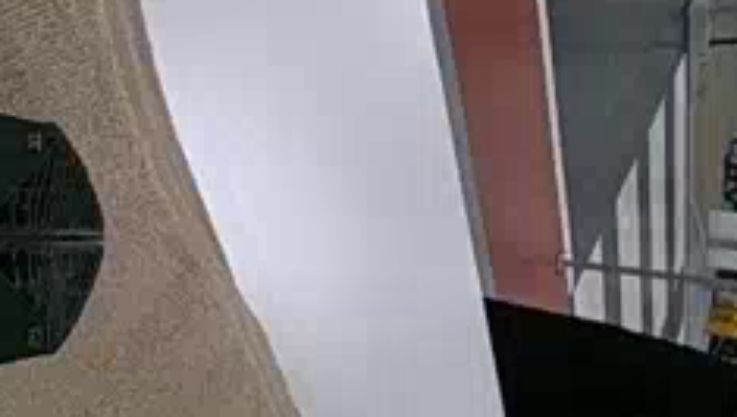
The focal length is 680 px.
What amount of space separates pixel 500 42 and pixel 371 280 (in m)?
2.417

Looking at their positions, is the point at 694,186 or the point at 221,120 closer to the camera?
the point at 221,120

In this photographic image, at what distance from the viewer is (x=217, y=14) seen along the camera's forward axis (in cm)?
30.4

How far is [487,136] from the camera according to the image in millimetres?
2669

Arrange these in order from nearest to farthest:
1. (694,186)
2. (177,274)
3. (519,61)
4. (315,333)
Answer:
1. (177,274)
2. (315,333)
3. (519,61)
4. (694,186)

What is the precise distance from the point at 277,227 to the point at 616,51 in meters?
4.184

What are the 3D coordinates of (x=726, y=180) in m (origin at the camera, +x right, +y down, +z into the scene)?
(4.148, -0.319, 8.154)

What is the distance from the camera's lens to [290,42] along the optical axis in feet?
1.137

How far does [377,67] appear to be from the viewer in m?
0.416

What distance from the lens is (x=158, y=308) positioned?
0.269 metres

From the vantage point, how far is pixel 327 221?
387 mm

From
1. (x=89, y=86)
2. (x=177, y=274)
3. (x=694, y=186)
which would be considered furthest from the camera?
(x=694, y=186)

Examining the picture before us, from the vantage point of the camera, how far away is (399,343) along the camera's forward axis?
468mm

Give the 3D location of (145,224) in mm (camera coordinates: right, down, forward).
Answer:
(-88, 6, 262)

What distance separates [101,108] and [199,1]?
0.078m

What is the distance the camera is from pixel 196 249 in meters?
0.286

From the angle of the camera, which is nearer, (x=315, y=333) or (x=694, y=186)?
(x=315, y=333)

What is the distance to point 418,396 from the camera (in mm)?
498

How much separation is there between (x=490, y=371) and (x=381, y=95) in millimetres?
300

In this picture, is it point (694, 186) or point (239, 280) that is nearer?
point (239, 280)

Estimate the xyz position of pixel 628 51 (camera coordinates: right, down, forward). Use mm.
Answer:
(1615, -975, 4378)

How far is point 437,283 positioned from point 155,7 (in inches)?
11.91

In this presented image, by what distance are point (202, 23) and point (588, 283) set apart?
396.8cm
